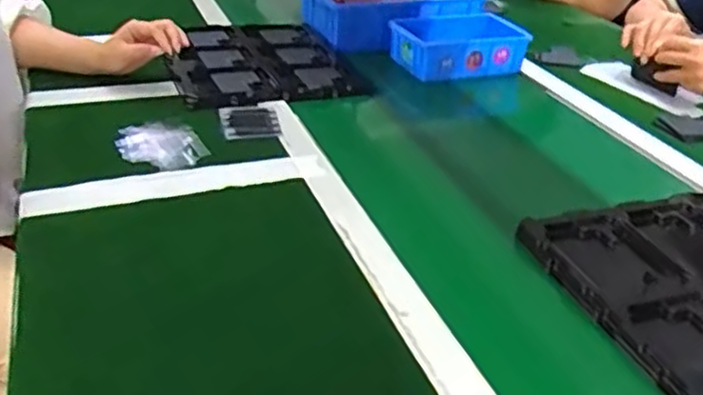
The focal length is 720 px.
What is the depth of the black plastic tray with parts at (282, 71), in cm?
111.1
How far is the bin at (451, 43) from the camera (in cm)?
117.5
